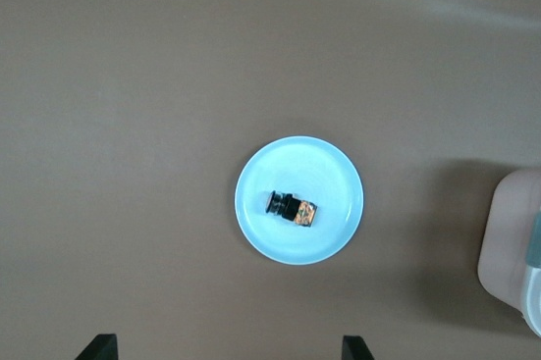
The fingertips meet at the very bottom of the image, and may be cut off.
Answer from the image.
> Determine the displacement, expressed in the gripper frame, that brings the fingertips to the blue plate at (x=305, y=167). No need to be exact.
3 in to the right, 4 in up, 16 in forward
